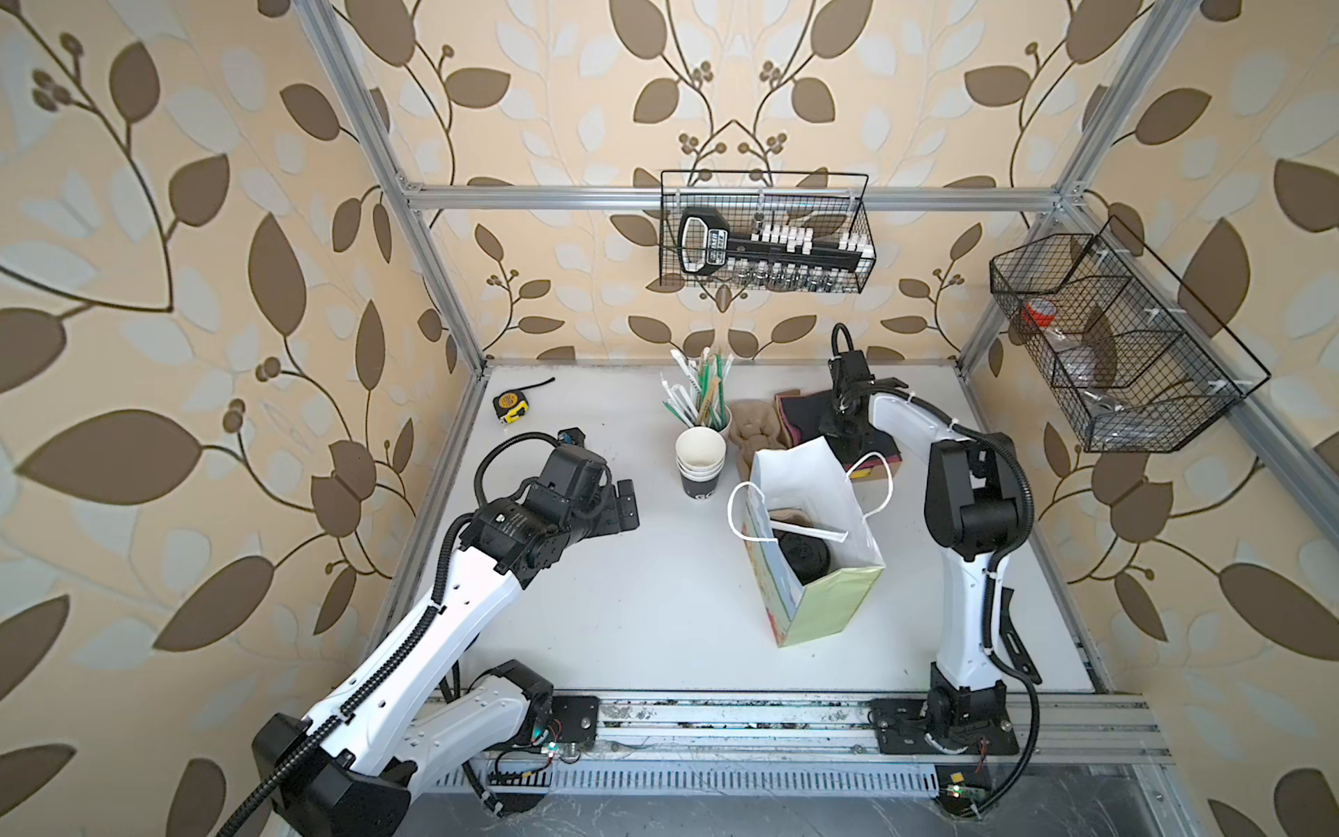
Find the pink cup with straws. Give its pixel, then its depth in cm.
(705, 404), 93.4 cm
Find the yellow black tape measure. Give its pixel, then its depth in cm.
(508, 406), 111.0 cm
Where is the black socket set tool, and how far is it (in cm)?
(706, 245), 85.8 cm
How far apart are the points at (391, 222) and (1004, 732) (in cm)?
130.7
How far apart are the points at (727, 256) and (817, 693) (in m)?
0.715
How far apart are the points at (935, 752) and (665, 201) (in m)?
0.964
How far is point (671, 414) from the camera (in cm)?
91.2
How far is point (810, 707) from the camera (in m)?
0.775
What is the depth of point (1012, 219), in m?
0.981
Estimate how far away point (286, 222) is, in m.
0.690
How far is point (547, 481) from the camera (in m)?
0.560
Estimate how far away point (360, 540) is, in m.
0.853
